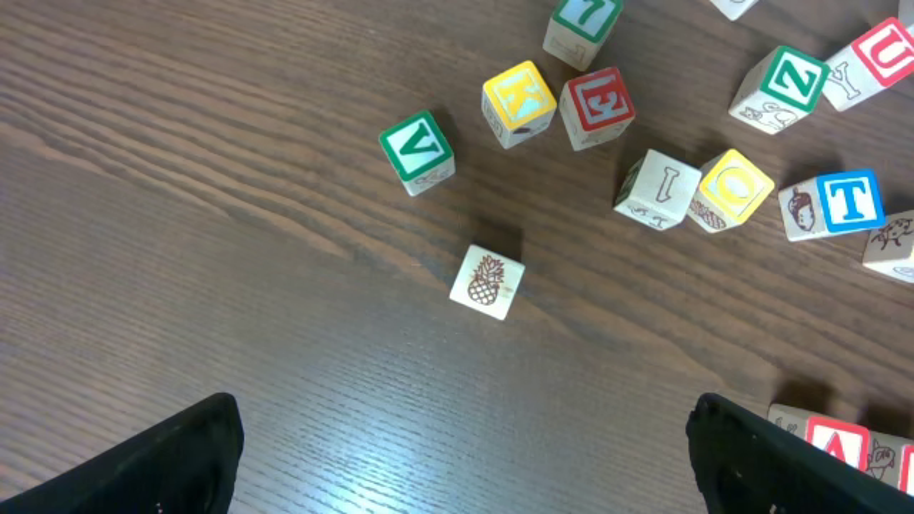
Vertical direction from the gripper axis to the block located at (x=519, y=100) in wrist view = up
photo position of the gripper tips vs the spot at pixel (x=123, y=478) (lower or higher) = higher
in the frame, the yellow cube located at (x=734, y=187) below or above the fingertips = above
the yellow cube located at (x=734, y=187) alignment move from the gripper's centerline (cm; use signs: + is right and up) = +14.1, +0.1
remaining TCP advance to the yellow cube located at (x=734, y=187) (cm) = 15.7
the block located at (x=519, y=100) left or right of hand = right
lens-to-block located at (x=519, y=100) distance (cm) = 24.2
